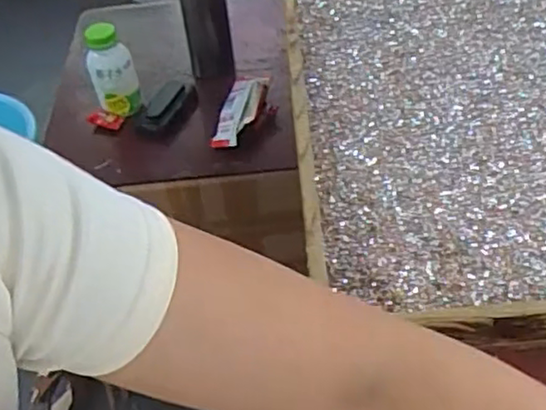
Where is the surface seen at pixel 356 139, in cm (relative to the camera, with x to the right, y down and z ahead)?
(7.5, -5.9, 58.8)

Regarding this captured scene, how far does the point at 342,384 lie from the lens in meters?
0.333

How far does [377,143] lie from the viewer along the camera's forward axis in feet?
1.934

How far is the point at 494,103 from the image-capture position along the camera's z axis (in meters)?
0.630

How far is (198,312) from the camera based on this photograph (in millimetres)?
299

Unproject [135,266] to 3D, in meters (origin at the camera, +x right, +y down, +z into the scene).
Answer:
(-0.058, 0.026, 0.285)

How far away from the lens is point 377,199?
0.546 metres

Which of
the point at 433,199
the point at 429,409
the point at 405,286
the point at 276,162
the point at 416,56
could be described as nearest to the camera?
the point at 429,409

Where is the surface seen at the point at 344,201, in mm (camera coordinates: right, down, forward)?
(60, -3, 548)

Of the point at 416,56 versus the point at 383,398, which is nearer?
the point at 383,398

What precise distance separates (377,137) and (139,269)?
354 millimetres

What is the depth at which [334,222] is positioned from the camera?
540 mm

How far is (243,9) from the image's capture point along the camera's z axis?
3.661 feet

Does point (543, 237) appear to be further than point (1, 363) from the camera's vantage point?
Yes

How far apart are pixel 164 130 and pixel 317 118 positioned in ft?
1.113

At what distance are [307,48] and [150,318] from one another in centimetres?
45.8

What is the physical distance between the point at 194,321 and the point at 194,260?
0.029 m

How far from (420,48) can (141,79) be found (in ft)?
1.453

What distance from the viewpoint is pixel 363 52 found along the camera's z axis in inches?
26.83

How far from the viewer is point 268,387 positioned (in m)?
0.320

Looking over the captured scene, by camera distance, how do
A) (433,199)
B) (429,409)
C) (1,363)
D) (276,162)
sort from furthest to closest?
(276,162) > (433,199) > (429,409) > (1,363)

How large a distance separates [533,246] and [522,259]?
0.68 inches

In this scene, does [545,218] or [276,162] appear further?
[276,162]
